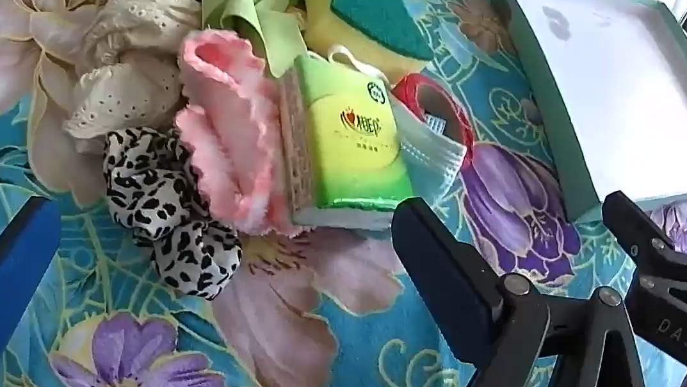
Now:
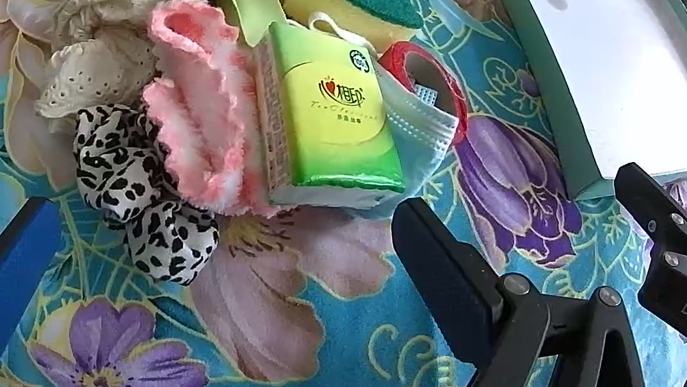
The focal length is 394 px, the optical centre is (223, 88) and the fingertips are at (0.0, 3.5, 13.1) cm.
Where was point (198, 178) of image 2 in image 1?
[229, 200]
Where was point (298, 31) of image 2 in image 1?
[320, 64]
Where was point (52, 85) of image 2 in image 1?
[82, 107]
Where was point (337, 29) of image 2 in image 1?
[355, 62]
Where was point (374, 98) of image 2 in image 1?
[389, 128]
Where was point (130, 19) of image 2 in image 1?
[158, 46]
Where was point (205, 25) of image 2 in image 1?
[233, 55]
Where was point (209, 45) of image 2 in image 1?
[237, 75]
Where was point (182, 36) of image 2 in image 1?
[212, 65]
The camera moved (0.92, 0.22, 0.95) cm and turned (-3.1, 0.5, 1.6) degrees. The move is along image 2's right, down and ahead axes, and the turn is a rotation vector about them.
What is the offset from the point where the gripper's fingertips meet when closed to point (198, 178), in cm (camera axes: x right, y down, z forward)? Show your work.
Same point in image 1: (229, 200)
Lens distortion: small
Without the rotation = (229, 200) rotated by (3.1, -0.5, -1.6) degrees = (228, 177)
Parallax in x = 228 - 198 = 30 px
Pixels from centre = 228 - 223 = 5 px
Depth = (focal length * move right - pixels from centre * move ahead) / parallax = (394 * 0.92 - 5 * 0.95) / 30 = (362.48 - 4.75) / 30 = 357.73 / 30 = 11.9 cm
Right of the camera = (x - centre x) * depth / focal length = (198 - 223) * 11.9 / 394 = -0.8 cm
Down from the camera = (y - centre y) * depth / focal length = (178 - 88) * 11.9 / 394 = 2.7 cm
From the fingertips = (right, down, depth) - fingertips = (-0.8, 2.7, 11.9) - (0.0, 3.5, 13.1) = (-0.8, -0.8, -1.2) cm
Between the fingers? yes
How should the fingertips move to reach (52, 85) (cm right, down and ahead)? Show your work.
Same point in image 1: (82, 107)
Lens distortion: too large to triangulate
Depth by eye ≈ 15.9 cm
Right of the camera ≈ -7.4 cm
Down from the camera ≈ -0.1 cm
From the fingertips = (right, down, depth) - fingertips = (-7.4, -0.1, 15.9) - (0.0, 3.5, 13.1) = (-7.4, -3.6, 2.8) cm
Between the fingers? no
